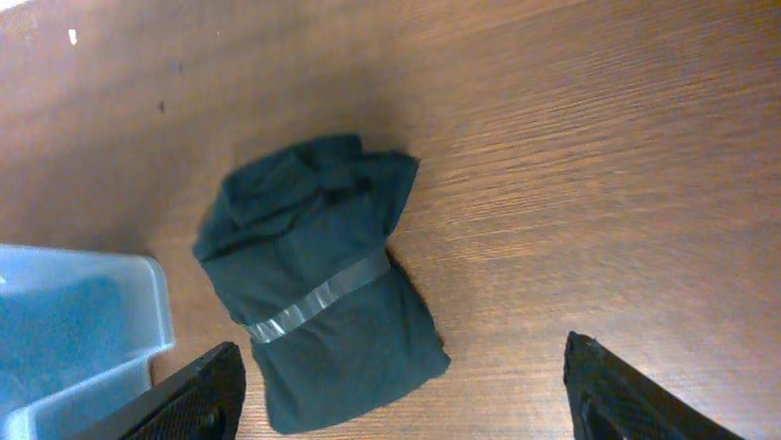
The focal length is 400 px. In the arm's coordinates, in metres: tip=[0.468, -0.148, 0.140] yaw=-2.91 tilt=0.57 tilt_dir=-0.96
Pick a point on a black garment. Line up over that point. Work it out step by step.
Black garment: at (310, 203)
Spot straight below the gripper: (443, 300)
Error right in the image ≈ -0.071 m
Error up in the image ≈ 0.055 m
Image right, in the arm's axes = (cos(yaw), sin(yaw)) = (cos(-2.91), sin(-2.91)) = (-0.973, -0.230)
Image up, in the arm's axes = (-sin(yaw), cos(yaw)) = (0.230, -0.973)
Move = error right × image right + error up × image up = -0.071 × (-0.973, -0.230) + 0.055 × (0.230, -0.973) = (0.082, -0.037) m
New position = tip + move = (0.468, -0.148) + (0.082, -0.037) = (0.550, -0.185) m
Distance to move = √(0.082² + (-0.037)²) = 0.090 m
Lined up already (within 0.02 m)? 0.090 ≥ 0.02, so no
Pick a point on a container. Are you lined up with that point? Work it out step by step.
Container: at (86, 309)
Spot straight below the gripper: (443, 300)
Error right in the image ≈ -0.219 m
Error up in the image ≈ -0.008 m
Image right, in the arm's axes = (cos(yaw), sin(yaw)) = (cos(-2.91), sin(-2.91)) = (-0.973, -0.230)
Image up, in the arm's axes = (-sin(yaw), cos(yaw)) = (0.230, -0.973)
Move = error right × image right + error up × image up = -0.219 × (-0.973, -0.230) + (-0.008) × (0.230, -0.973) = (0.211, 0.058) m
New position = tip + move = (0.468, -0.148) + (0.211, 0.058) = (0.679, -0.090) m
Distance to move = √(0.211² + 0.058²) = 0.219 m
Lined up (within 0.02 m)? 0.219 ≥ 0.02, so no
